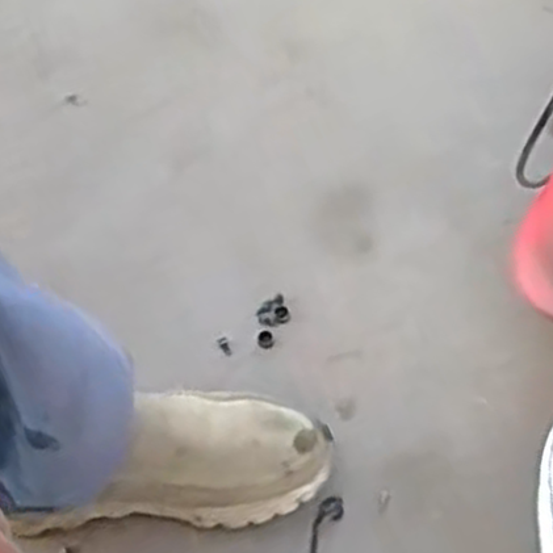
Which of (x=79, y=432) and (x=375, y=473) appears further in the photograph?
(x=375, y=473)

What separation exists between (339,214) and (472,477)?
266mm

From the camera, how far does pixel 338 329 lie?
0.860 metres

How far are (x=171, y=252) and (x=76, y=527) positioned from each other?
0.257 m

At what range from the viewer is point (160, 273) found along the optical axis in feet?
2.945

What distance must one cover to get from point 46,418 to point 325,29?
1.910 feet

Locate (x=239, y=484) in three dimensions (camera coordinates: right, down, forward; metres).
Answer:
(-0.027, 0.153, 0.736)

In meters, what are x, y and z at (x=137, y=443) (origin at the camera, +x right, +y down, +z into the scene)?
(-0.100, 0.120, 0.718)

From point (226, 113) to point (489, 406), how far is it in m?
0.379

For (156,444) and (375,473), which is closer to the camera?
(156,444)

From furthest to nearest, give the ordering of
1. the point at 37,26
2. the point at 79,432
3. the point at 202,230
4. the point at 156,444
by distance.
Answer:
the point at 37,26 → the point at 202,230 → the point at 156,444 → the point at 79,432

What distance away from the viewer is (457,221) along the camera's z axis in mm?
897

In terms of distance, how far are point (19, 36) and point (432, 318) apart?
1.678 ft

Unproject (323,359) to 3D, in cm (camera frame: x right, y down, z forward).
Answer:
(4.1, 7.1, 84.8)

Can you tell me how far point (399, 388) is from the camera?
2.741 ft

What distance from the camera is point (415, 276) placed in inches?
34.50

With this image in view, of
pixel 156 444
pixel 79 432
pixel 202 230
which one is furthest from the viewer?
pixel 202 230

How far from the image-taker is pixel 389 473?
80.6 centimetres

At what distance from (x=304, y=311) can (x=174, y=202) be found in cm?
16.7

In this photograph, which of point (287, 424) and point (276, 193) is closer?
point (287, 424)

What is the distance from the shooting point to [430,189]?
91.9 cm

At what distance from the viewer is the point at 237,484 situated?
0.736 m

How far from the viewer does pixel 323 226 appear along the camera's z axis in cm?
90.6
